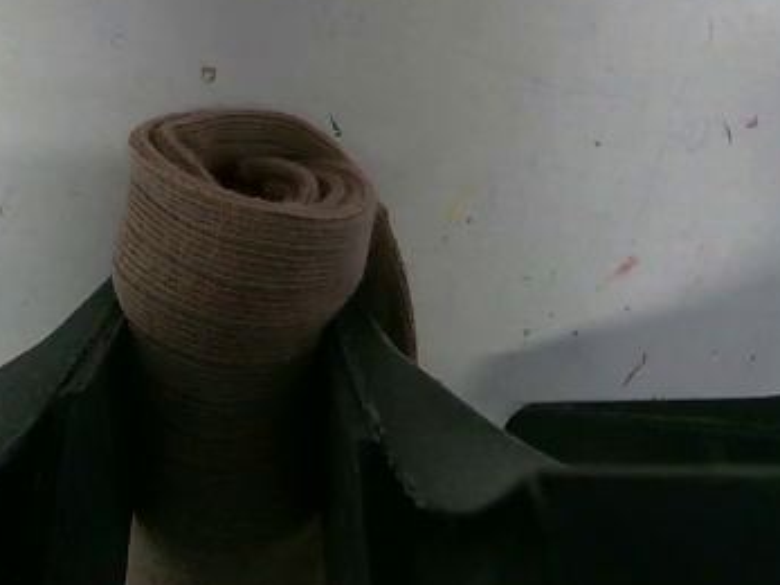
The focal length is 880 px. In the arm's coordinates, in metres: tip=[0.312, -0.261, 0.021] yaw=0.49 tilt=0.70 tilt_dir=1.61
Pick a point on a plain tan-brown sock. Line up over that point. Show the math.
Plain tan-brown sock: pixel (255, 228)
Spot straight below the gripper: (233, 294)
Error right in the picture ≈ -0.008 m, after correcting for the viewing angle (in raw pixels, the point is right of the landing spot)
Error up in the picture ≈ 0.023 m
Picture right, in the arm's axes = (cos(yaw), sin(yaw)) = (cos(0.49), sin(0.49)) = (0.882, 0.471)
Picture up, in the arm's axes = (-sin(yaw), cos(yaw)) = (-0.471, 0.882)
Move = error right × picture right + error up × picture up = -0.008 × (0.882, 0.471) + 0.023 × (-0.471, 0.882) = (-0.018, 0.017) m
Goal = tip + move = (0.312, -0.261) + (-0.018, 0.017) = (0.294, -0.244) m
Distance to move = √((-0.018)² + 0.017²) = 0.025 m
Lined up before moving (within 0.02 m)? 0.025 ≥ 0.02, so no
